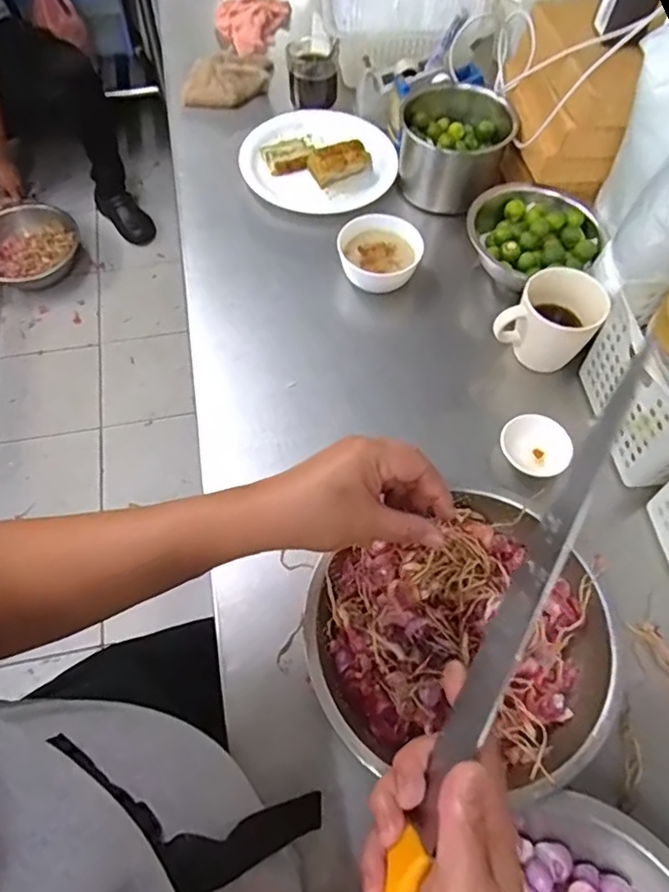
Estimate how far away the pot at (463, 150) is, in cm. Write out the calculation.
Opposite edges: (457, 82), (457, 215)
Real size ≈ 19.2 cm
Apparent size = 215 - 82 = 133 px
Focal length ≈ 580 px
Depth = focal length * real size / apparent size = 580 * 19.2 / 133 = 83.7 cm
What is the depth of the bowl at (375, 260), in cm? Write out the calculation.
Opposite edges: (337, 252), (424, 252)
Real size ≈ 11.4 cm
Apparent size = 424 - 337 = 87 px
Depth = focal length * real size / apparent size = 580 * 11.4 / 87 = 76.0 cm
